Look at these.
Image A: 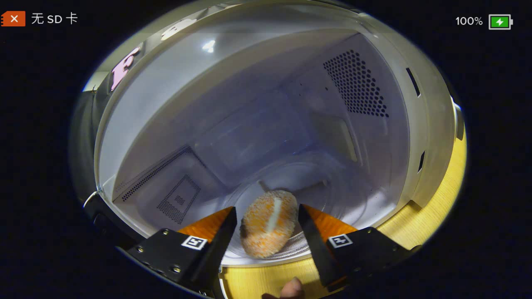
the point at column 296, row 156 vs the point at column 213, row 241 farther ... the point at column 296, row 156
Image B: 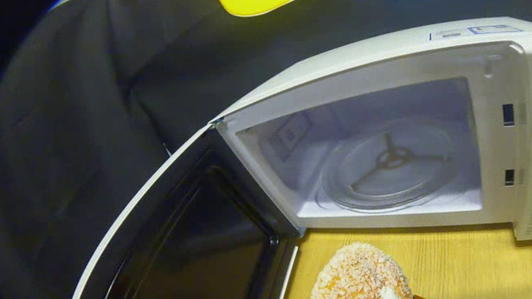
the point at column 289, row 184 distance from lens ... 38cm
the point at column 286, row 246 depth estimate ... 35cm
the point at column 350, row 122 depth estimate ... 53cm
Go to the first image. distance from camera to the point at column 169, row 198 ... 18cm
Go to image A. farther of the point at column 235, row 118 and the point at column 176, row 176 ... the point at column 235, row 118
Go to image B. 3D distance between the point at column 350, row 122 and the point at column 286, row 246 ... 33cm
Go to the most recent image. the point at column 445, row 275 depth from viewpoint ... 20cm
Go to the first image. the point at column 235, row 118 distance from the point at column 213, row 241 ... 27cm
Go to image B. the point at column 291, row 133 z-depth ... 44cm
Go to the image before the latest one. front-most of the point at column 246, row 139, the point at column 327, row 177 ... the point at column 327, row 177
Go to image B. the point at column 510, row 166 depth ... 16cm
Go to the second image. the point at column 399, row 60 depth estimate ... 17cm
